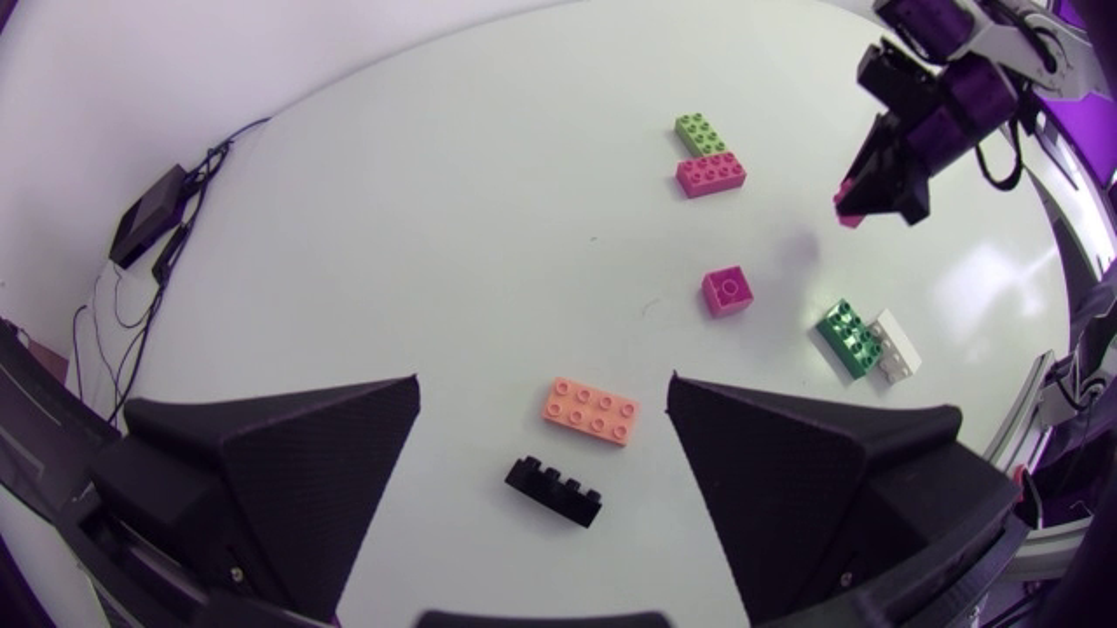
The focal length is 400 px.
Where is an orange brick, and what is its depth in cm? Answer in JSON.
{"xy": [583, 409], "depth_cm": 26.2}
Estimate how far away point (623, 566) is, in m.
0.223
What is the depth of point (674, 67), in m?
0.449
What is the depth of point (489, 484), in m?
0.263
